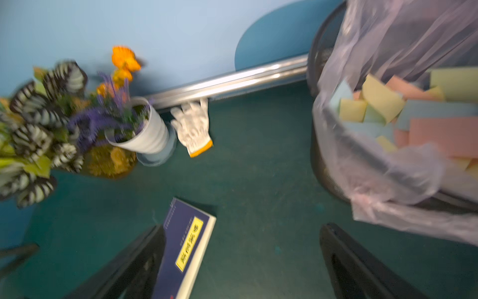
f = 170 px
* **the pale yellow sticky note located at 387,102 height off gripper centerline, wrist view:** 2.7cm up
* **the blue cover located at 181,214 side relative to gripper (left/right):** Left
* **sideways move to the pale yellow sticky note located at 387,102:** 22.4cm to the right
* **viewer distance to the blue cover located at 181,214:** 42.8cm
* **camera range to the pale yellow sticky note located at 387,102:** 25.8cm
